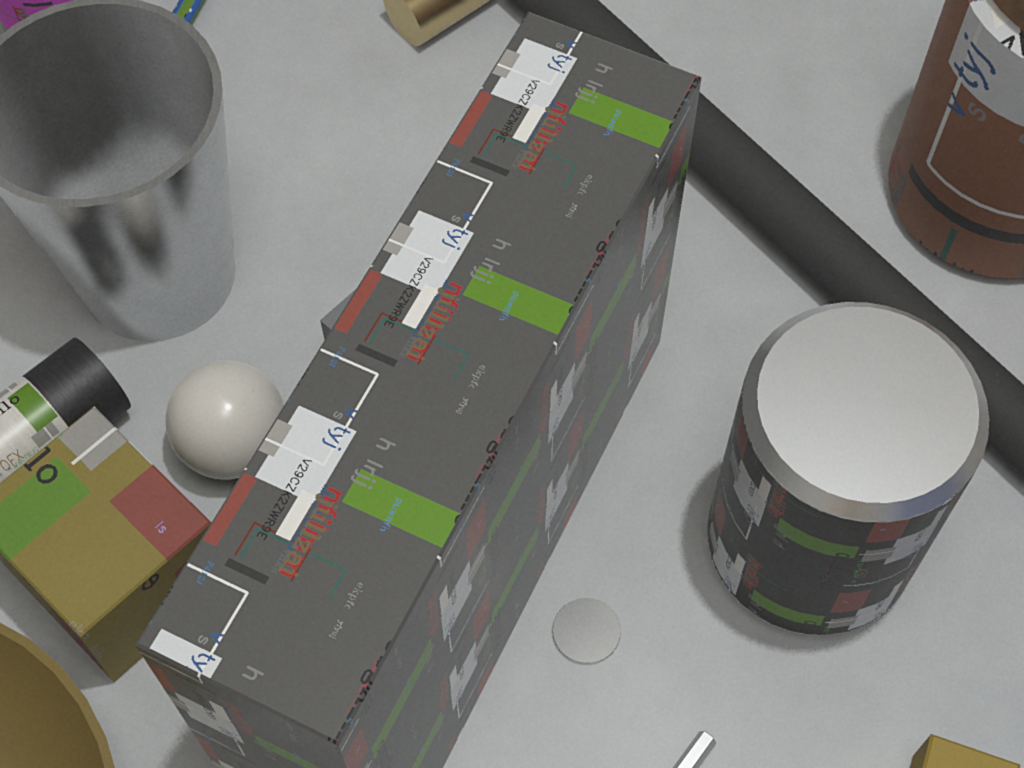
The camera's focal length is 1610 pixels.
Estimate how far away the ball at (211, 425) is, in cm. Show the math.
Physical span ≈ 4.1 cm
Edge pixels: (187, 465), (248, 365)
Apparent span = √((248 − 187)² + (465 − 365)²) = 117 px
Depth = focal length × physical span ÷ apparent span = 1610 × 4.1 ÷ 117 = 56.4 cm
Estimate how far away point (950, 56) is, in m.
0.555
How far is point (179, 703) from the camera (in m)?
0.433
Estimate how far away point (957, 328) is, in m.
0.592
